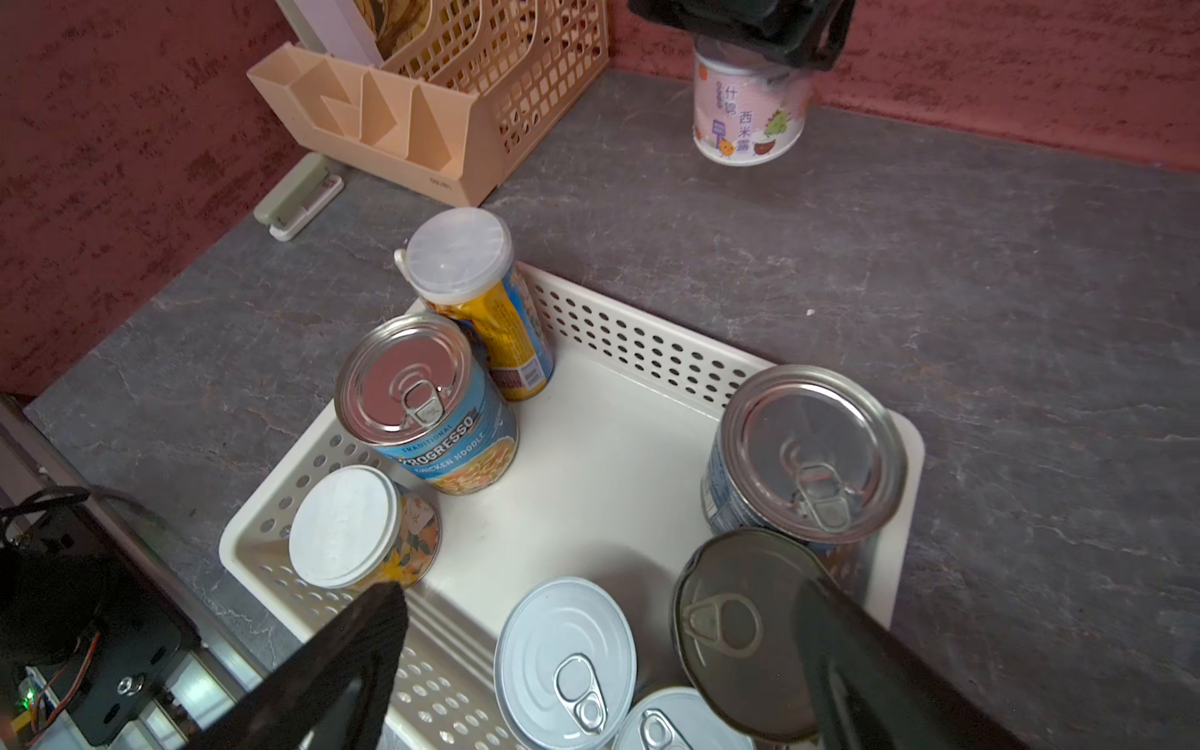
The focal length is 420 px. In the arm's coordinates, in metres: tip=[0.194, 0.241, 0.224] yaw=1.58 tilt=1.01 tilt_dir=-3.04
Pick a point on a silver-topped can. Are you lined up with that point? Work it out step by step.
Silver-topped can: pixel (806, 472)
Going straight down, the gripper lands at: (639, 629)
Error right in the image: about 0.090 m
Error up in the image: about 0.061 m
Image right, in the arm's axes = (cos(yaw), sin(yaw)) = (cos(1.58), sin(1.58)) = (-0.009, 1.000)
Image up, in the arm's axes = (-sin(yaw), cos(yaw)) = (-1.000, -0.009)
Move = error right * image right + error up * image up = 0.090 * (-0.009, 1.000) + 0.061 * (-1.000, -0.009) = (-0.062, 0.089) m
Target = tip + move = (0.194, 0.241) + (-0.062, 0.089) = (0.132, 0.330) m
Distance to move = sqrt((-0.062)^2 + 0.089^2) = 0.108 m
Lined up (within 0.02 m)? 0.108 >= 0.02, so no
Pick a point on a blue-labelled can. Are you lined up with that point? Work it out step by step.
Blue-labelled can: pixel (419, 402)
Going straight down, the gripper lands at: (639, 629)
Error right in the image: about -0.121 m
Error up in the image: about 0.107 m
Image right, in the arm's axes = (cos(yaw), sin(yaw)) = (cos(1.58), sin(1.58)) = (-0.009, 1.000)
Image up, in the arm's axes = (-sin(yaw), cos(yaw)) = (-1.000, -0.009)
Move = error right * image right + error up * image up = -0.121 * (-0.009, 1.000) + 0.107 * (-1.000, -0.009) = (-0.106, -0.122) m
Target = tip + move = (0.194, 0.241) + (-0.106, -0.122) = (0.088, 0.119) m
Distance to move = sqrt((-0.106)^2 + (-0.122)^2) = 0.162 m
Lined up (within 0.02 m)? 0.162 >= 0.02, so no
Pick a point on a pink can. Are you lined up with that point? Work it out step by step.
Pink can: pixel (752, 95)
Going straight down, the gripper lands at: (639, 629)
Error right in the image: about 0.095 m
Error up in the image: about 0.280 m
Image right, in the arm's axes = (cos(yaw), sin(yaw)) = (cos(1.58), sin(1.58)) = (-0.009, 1.000)
Image up, in the arm's axes = (-sin(yaw), cos(yaw)) = (-1.000, -0.009)
Move = error right * image right + error up * image up = 0.095 * (-0.009, 1.000) + 0.280 * (-1.000, -0.009) = (-0.281, 0.092) m
Target = tip + move = (0.194, 0.241) + (-0.281, 0.092) = (-0.087, 0.333) m
Distance to move = sqrt((-0.281)^2 + 0.092^2) = 0.296 m
Lined up (within 0.02 m)? 0.296 >= 0.02, so no
